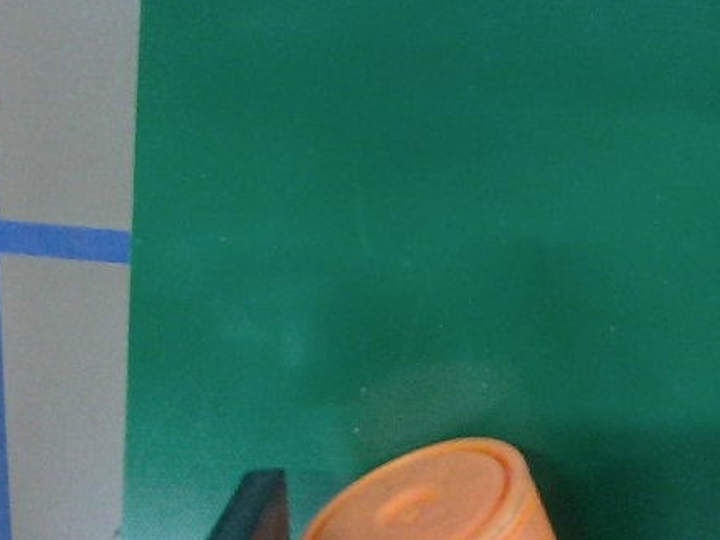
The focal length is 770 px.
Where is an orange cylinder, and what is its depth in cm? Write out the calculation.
Pixel: (446, 524)
Edge pixels: (314, 520), (547, 520)
Size in pixels = 547 − 314 = 233 px
Physical size ≈ 4.2 cm
Distance = focal length × physical size ÷ size in pixels = 770 × 4.2 ÷ 233 = 13.9 cm
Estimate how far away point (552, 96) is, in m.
0.144
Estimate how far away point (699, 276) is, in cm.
14.9
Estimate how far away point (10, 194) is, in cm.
22.1
